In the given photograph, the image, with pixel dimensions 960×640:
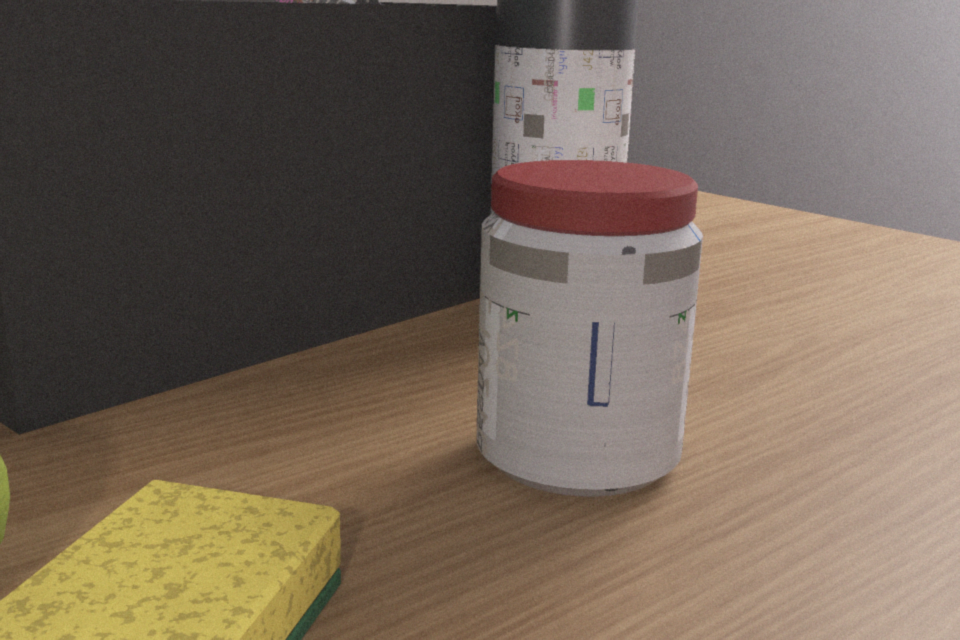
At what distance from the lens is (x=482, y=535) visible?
339 millimetres

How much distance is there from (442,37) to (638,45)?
182.82 inches

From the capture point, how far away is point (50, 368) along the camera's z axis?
41.0 cm

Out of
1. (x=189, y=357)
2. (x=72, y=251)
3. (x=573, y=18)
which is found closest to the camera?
(x=72, y=251)

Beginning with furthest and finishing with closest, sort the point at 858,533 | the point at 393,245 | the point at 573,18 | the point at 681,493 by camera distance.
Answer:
the point at 393,245
the point at 573,18
the point at 681,493
the point at 858,533

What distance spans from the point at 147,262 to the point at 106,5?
0.350 feet

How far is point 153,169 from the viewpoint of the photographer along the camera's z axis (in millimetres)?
425

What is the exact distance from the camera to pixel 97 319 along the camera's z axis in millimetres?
421

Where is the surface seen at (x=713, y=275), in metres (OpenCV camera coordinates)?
(0.158, -0.030, 0.674)

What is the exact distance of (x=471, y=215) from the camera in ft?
1.92

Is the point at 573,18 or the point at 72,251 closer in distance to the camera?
the point at 72,251

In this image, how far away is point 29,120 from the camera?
1.250 feet

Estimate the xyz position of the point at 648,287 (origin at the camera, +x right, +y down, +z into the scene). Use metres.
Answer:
(0.058, -0.011, 0.341)

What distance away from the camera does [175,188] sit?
0.43 m

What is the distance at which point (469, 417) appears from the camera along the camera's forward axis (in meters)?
0.43

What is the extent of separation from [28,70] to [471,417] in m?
0.22

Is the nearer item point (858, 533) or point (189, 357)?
point (858, 533)

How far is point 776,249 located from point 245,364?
1.431 feet

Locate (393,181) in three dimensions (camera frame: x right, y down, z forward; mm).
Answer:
(-46, -74, 531)

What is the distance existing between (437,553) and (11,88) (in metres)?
0.23

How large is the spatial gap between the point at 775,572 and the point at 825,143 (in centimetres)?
379.8

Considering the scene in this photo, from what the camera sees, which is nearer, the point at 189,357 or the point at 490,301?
the point at 490,301

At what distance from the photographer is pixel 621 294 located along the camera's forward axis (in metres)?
0.34
